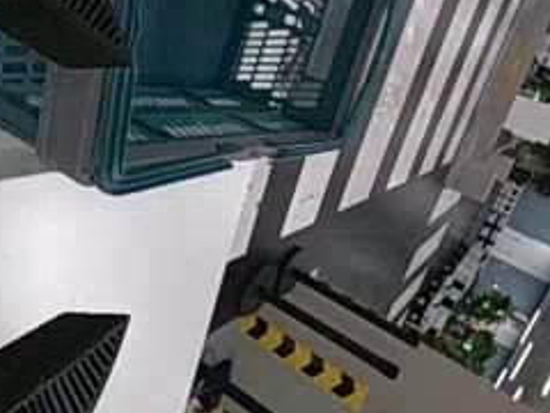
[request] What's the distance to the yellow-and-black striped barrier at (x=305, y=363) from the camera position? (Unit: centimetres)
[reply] ~266.0 centimetres.
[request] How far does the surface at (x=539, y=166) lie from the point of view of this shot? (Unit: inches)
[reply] ~504.3 inches.
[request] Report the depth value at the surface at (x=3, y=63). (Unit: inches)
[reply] ~10.9 inches.
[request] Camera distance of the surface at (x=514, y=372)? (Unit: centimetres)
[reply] ~1114.0 centimetres.
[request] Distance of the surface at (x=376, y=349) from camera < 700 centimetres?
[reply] Yes.
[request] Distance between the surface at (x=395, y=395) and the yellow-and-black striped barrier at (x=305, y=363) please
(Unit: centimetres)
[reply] ~49.7 centimetres.
